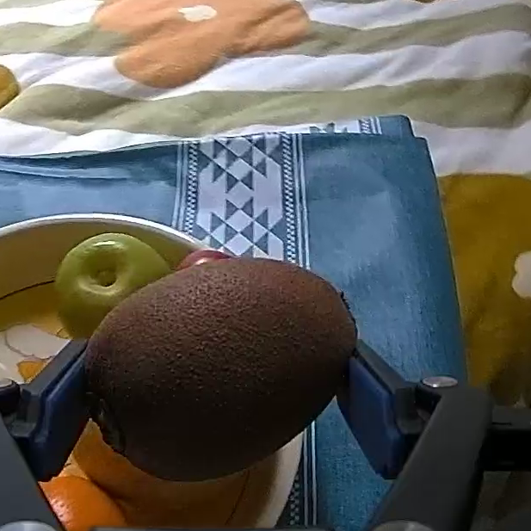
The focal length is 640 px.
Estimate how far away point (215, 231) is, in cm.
33.4
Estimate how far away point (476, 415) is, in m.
0.084
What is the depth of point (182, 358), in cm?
11.8
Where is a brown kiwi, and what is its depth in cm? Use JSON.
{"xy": [220, 367], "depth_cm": 11.8}
